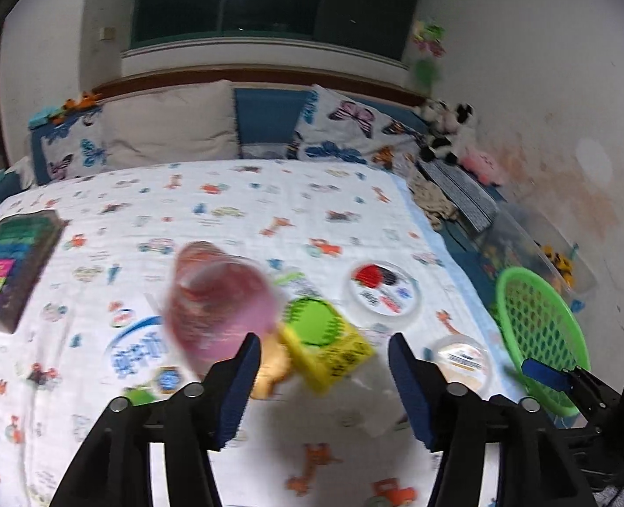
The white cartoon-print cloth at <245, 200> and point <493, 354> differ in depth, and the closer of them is point <493, 354>.
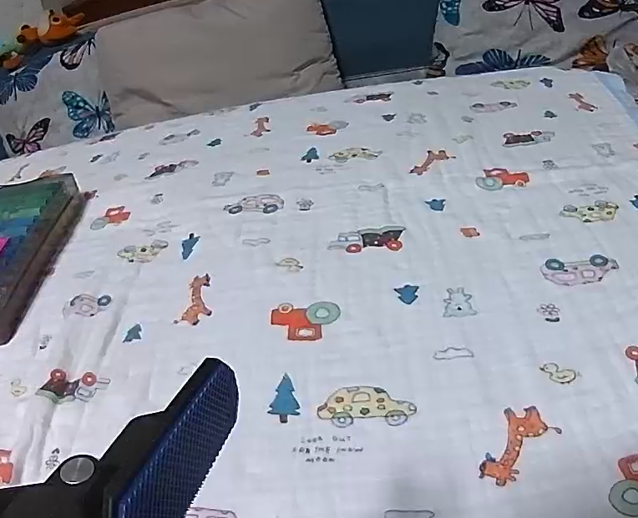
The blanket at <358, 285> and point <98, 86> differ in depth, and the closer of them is the blanket at <358, 285>.
